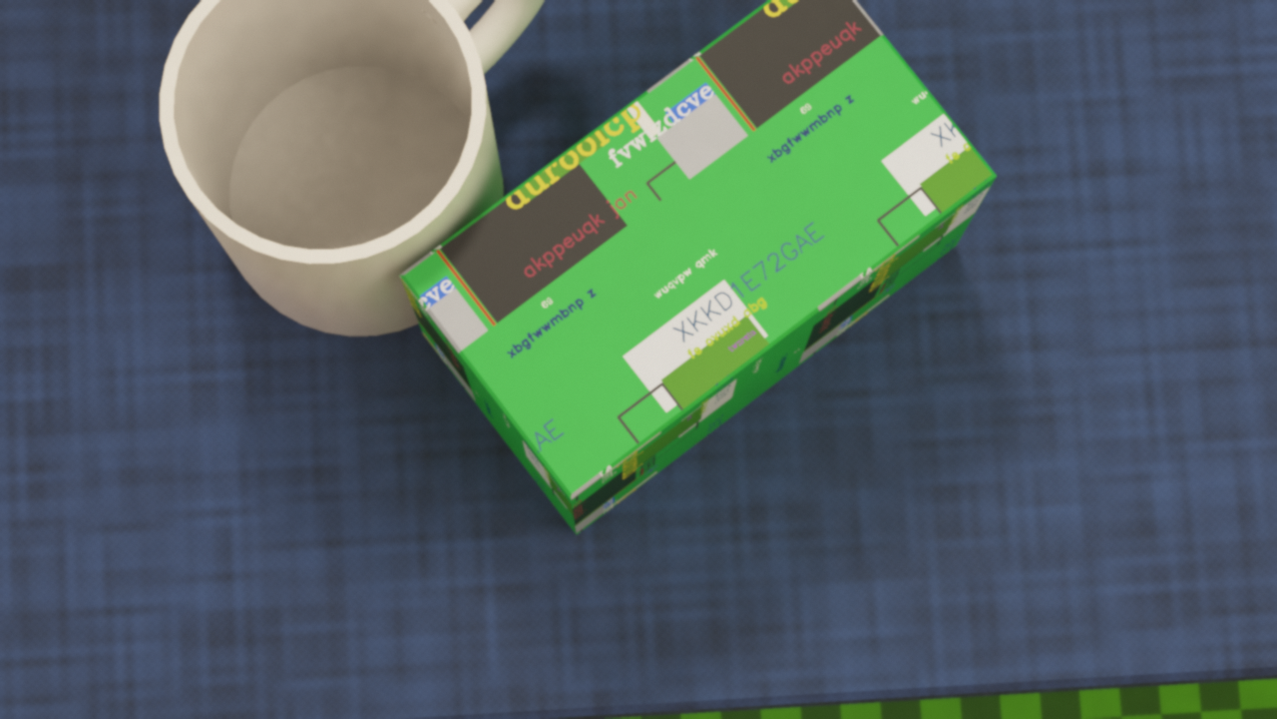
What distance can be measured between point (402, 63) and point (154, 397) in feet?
0.34

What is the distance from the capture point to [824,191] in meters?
0.64

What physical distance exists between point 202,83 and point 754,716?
1.01 meters

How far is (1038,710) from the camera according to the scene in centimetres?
161.2

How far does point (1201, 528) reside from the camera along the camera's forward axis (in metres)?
0.71

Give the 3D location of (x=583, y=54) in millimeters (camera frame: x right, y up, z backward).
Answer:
(-14, 78, -726)

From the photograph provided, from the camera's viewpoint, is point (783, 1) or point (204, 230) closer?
point (783, 1)

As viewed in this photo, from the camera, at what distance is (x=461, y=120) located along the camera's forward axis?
0.72 m

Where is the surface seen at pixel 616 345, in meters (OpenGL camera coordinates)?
(-0.005, 0.003, -0.633)

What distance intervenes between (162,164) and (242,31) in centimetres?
7.4

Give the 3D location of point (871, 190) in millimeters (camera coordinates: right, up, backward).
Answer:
(52, 38, -638)

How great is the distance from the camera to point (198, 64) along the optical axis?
0.64m

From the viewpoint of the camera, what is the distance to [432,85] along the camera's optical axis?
2.360 ft

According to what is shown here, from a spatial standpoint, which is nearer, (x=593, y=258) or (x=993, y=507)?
(x=593, y=258)

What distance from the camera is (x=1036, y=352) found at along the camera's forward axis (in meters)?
0.71

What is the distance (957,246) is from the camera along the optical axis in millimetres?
719

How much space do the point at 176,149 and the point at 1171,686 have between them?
1094mm

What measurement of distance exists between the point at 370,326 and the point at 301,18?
7.8 cm

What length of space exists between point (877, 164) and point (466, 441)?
0.14m

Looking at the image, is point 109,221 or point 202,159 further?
point 109,221

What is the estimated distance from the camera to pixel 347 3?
666 millimetres
